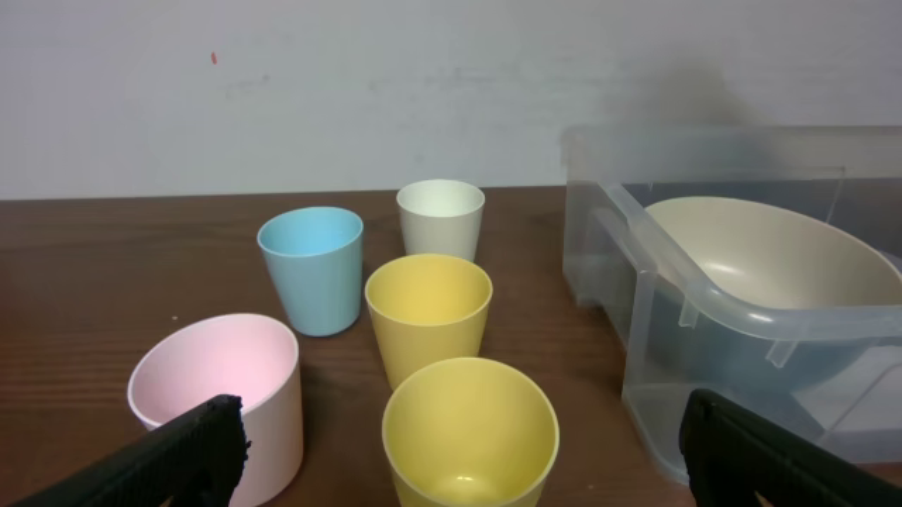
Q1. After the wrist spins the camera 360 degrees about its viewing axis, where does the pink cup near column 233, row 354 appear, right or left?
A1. Left.

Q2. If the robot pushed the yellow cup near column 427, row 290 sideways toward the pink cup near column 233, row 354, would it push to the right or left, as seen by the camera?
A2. Left.

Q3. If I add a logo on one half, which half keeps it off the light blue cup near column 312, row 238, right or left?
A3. Right.

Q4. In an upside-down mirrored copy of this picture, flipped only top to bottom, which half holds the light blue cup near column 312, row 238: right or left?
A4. Left.

